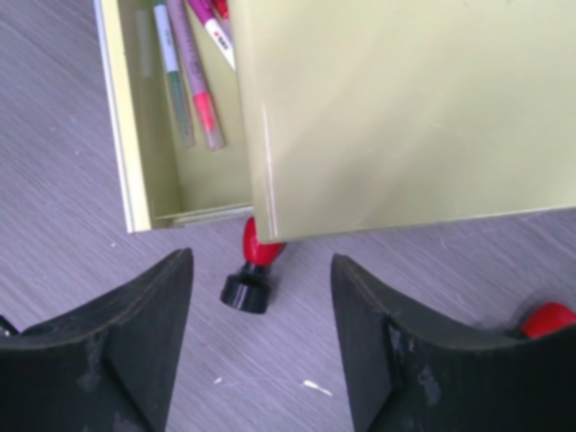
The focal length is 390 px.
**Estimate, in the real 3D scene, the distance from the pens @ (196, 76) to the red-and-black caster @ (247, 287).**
0.163 m.

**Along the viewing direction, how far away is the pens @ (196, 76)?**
0.265 m.

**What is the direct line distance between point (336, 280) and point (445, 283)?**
0.237 m.

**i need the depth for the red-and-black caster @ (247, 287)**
0.311 m.

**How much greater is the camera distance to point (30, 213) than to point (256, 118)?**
0.193 m.

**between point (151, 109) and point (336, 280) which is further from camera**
Point (151, 109).

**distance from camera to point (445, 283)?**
0.339 m.

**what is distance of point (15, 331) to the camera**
0.362 m.

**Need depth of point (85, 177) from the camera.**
0.360 m.

